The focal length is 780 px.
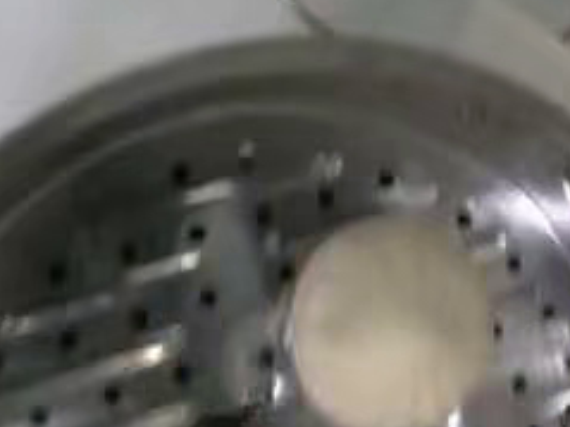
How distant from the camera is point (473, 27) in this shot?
0.858 feet

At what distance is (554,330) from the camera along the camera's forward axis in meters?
0.303

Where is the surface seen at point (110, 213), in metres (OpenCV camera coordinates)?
(-0.059, 0.000, 0.281)

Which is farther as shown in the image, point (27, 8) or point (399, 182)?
point (27, 8)

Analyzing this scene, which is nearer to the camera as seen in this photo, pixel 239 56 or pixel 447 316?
pixel 239 56

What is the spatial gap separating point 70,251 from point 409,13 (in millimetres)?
262

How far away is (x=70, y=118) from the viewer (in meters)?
0.211

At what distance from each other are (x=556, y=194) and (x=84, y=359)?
17.5 cm

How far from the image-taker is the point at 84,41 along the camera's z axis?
0.429m

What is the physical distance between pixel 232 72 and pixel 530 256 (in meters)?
0.147

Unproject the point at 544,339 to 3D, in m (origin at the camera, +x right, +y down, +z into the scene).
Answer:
(0.105, 0.051, 0.302)

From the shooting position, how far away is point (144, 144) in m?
0.283

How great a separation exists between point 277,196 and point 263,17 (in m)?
0.185

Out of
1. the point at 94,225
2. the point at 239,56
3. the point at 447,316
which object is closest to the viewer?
the point at 239,56

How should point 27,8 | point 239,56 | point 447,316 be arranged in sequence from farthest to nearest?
1. point 27,8
2. point 447,316
3. point 239,56

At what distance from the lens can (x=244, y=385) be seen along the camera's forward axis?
0.927 feet

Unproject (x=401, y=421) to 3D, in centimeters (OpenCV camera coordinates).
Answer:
(4.0, 7.0, 25.9)

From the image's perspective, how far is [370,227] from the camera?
27.6cm

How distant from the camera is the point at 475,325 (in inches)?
10.24

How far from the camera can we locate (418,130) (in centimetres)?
29.5

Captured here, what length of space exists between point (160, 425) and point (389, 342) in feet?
0.286

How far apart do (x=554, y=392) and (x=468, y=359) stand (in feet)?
0.219
